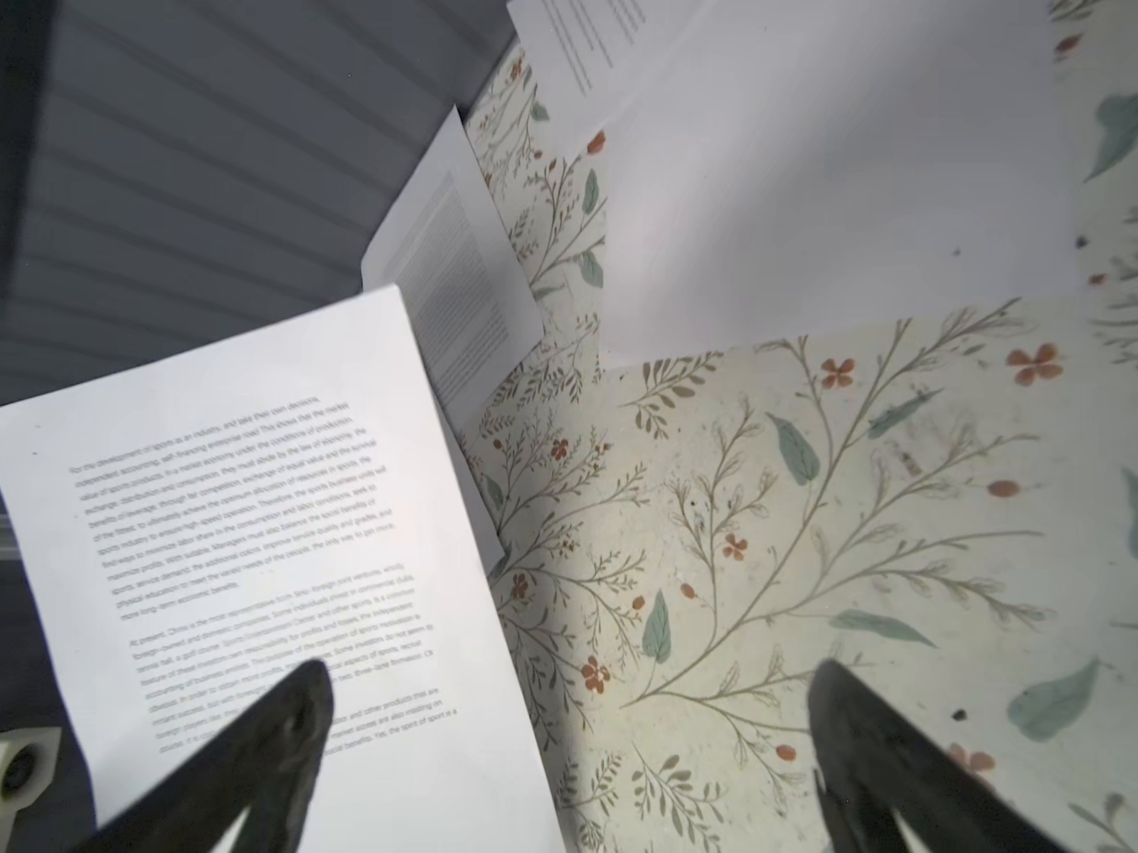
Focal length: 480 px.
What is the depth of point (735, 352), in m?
0.242
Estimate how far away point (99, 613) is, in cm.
21.5
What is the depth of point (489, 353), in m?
0.379
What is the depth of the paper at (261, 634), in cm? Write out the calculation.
Physical span ≈ 19.8 cm
Opposite edges: (63, 696), (480, 566)
Span in the image = √((480 - 63)² + (696 - 566)²) = 437 px
Depth = focal length × physical span / span in the image = 480 × 19.8 / 437 = 21.7 cm
